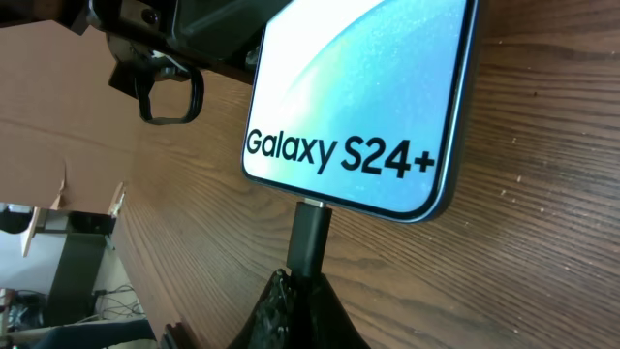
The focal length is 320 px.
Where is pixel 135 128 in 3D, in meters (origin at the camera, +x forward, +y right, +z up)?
(0.645, -0.355, 0.092)

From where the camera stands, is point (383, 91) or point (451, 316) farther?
point (451, 316)

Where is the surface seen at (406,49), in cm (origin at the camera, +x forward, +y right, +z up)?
(7.4, 2.4, 2.9)

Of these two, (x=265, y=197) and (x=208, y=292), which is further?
(x=208, y=292)

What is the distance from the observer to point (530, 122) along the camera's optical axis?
6.98 inches

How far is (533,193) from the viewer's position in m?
0.17

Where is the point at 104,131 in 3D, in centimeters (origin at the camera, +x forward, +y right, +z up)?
(60.9, -39.6, 8.2)

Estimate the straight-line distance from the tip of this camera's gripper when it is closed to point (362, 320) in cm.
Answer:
15.6

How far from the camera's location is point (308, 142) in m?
0.09

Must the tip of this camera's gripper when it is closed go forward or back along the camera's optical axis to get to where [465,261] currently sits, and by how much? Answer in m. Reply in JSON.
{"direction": "forward", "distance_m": 0.093}

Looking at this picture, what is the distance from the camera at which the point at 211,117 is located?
18.12 inches

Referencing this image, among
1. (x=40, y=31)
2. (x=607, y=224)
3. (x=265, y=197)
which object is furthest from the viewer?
(x=40, y=31)

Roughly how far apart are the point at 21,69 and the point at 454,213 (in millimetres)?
670

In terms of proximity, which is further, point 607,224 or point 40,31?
point 40,31

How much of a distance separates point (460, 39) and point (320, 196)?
0.164 ft

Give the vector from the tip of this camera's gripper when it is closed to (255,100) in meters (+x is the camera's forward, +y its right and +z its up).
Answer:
(0.018, -0.019, 0.061)

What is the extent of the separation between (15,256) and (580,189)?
3617mm

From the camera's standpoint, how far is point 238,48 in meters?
0.13

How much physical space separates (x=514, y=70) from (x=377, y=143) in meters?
0.17

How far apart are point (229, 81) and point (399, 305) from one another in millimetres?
362

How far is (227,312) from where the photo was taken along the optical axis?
1.124 ft

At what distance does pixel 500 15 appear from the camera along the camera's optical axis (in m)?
0.20

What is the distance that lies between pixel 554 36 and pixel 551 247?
0.12 metres

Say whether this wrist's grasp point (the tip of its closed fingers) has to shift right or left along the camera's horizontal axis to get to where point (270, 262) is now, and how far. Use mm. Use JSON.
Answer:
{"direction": "left", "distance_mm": 36}

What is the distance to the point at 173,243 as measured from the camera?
0.47 metres

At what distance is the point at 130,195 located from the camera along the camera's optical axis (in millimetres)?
656

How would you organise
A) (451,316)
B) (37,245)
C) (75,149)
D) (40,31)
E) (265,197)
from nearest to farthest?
(451,316) → (265,197) → (40,31) → (75,149) → (37,245)
